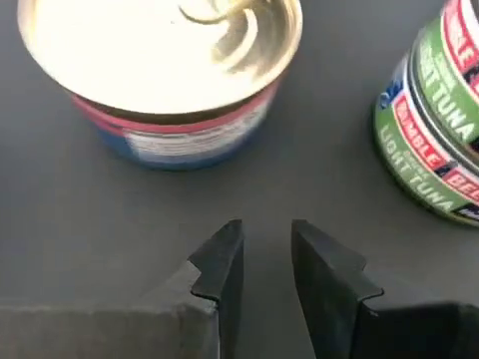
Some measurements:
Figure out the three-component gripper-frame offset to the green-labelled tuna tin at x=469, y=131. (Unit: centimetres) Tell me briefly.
The move is 5.8 cm to the right, 3.7 cm up and 0.3 cm back.
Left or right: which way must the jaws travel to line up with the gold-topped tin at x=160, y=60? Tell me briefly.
Left.
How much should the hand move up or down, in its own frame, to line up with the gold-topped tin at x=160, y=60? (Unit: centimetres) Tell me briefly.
A correction of 5.7 cm up.
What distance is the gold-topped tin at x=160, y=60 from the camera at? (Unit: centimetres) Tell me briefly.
That's 9.1 cm.
